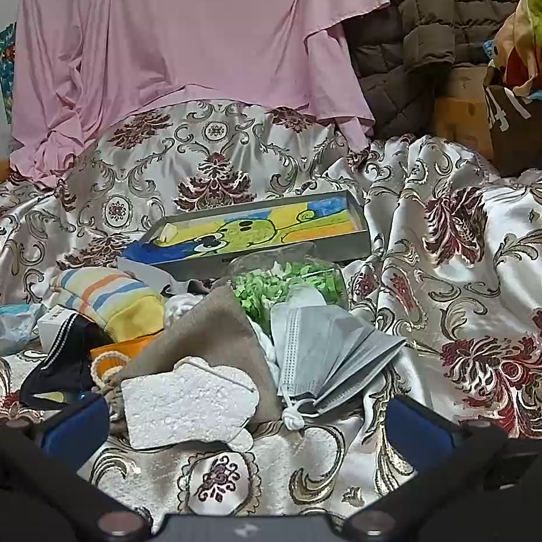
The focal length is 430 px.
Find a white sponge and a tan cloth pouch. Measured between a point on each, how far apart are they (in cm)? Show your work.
White sponge: pixel (183, 404), depth: about 30.1 cm
Tan cloth pouch: pixel (207, 343), depth: about 32.6 cm
Offset across the image: about 4.5 cm
Depth offset = 32.6 - 30.1 = 2.5 cm
Distance = sqrt(offset across the image^2 + depth offset^2) = sqrt(4.5^2 + 2.5^2) = 5.1 cm
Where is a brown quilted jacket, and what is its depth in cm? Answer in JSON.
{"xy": [416, 6], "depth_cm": 71.5}
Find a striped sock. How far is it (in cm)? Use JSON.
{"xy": [109, 294], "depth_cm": 43.7}
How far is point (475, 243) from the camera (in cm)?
49.4
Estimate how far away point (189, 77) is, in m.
1.175
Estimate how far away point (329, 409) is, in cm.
29.9
